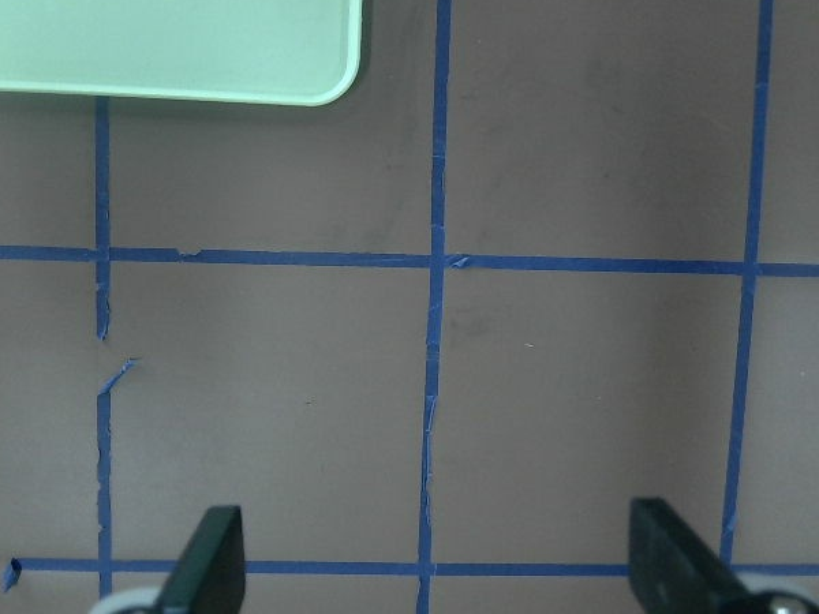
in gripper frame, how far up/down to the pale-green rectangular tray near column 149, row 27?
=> 0.209 m up.
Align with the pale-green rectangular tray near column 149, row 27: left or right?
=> Left.
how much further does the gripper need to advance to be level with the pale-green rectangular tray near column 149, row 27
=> 0.303 m.
